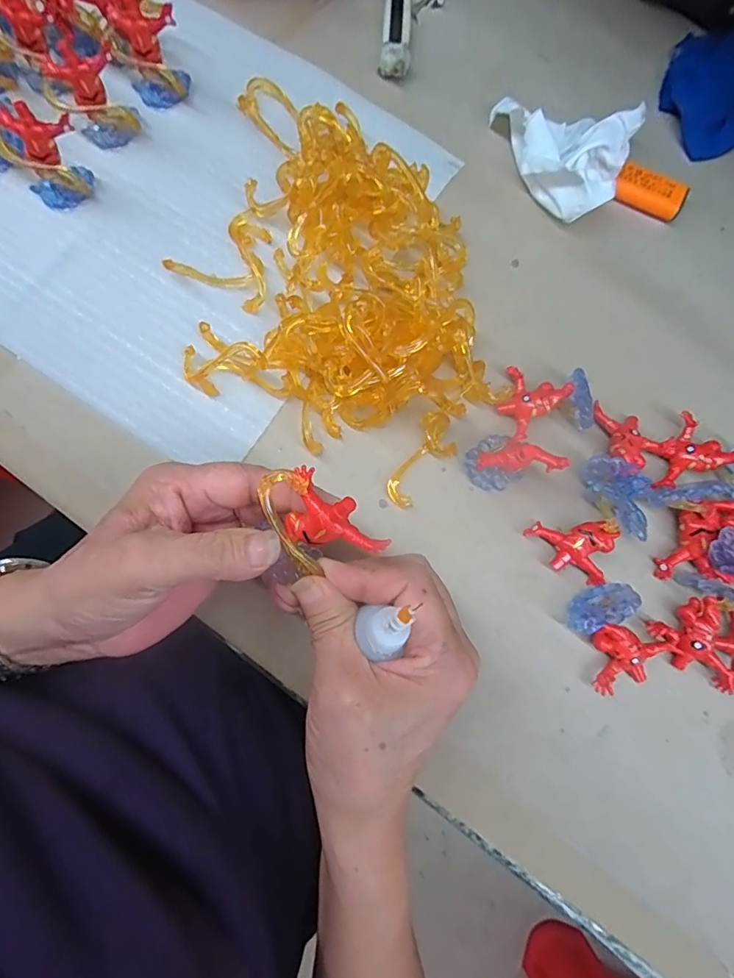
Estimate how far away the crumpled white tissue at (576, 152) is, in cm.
32.6
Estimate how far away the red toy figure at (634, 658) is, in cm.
26.6
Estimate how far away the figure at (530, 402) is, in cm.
29.4
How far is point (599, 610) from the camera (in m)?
0.260
